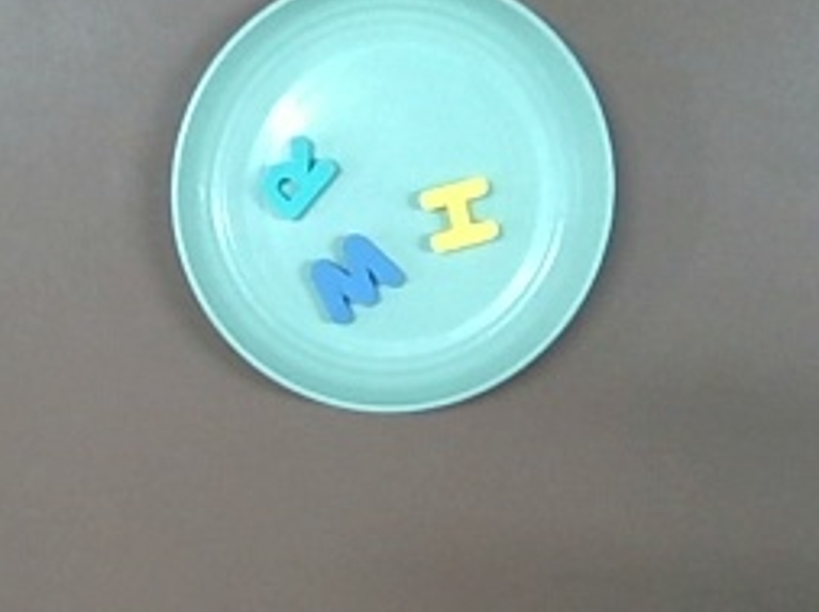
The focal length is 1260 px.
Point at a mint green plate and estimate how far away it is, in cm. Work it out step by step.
Pixel: (415, 79)
Edge pixels: (173, 189), (613, 189)
Apparent span = 613 - 173 = 440 px
Actual span ≈ 19.9 cm
Distance from the camera = focal length · actual span / apparent span = 1260 · 19.9 / 440 = 57.0 cm
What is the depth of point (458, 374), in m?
0.588
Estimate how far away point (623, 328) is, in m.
0.600
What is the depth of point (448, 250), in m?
0.590
